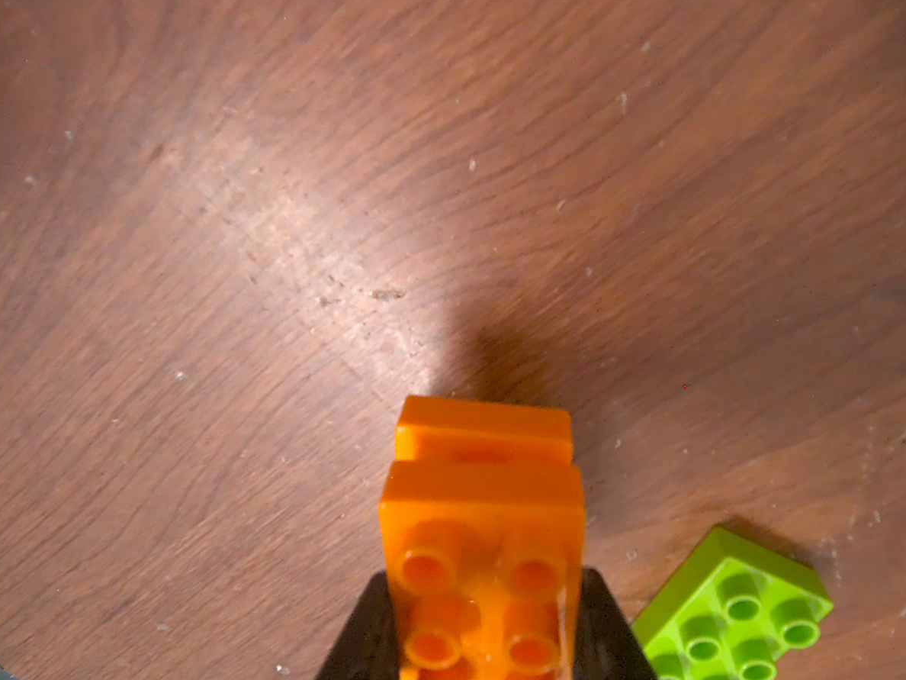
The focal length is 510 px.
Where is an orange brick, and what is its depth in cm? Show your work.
Position in the image: (483, 518)
Endpoints: (391, 585), (577, 597)
Size in the image = √((577 − 391)² + (597 − 585)²) = 186 px
True size ≈ 3.0 cm
Depth = focal length × true size / size in the image = 510 × 3.0 / 186 = 8.2 cm
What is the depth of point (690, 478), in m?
0.13
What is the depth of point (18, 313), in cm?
12.2
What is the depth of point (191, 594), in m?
0.16
